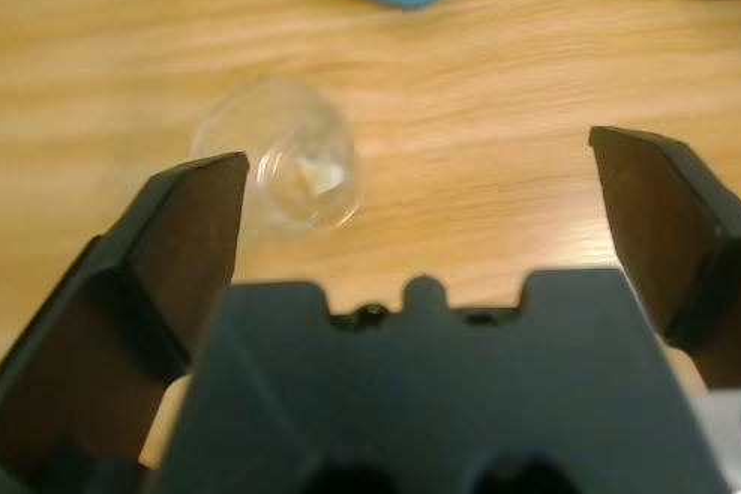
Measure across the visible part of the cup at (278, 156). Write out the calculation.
Actual size: about 10.6 cm
Opposite edges: (239, 87), (320, 229)
Size in the image = sqrt((320 - 239)^2 + (229 - 87)^2) = 163 px
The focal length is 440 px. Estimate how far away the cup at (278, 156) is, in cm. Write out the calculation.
Distance from the camera = focal length * actual size / size in the image = 440 * 10.6 / 163 = 28.6 cm
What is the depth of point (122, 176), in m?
0.281
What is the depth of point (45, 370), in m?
0.060
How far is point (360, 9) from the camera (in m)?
0.293
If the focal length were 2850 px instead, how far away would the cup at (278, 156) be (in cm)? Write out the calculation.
Distance from the camera = focal length * actual size / size in the image = 2850 * 10.6 / 163 = 185.3 cm
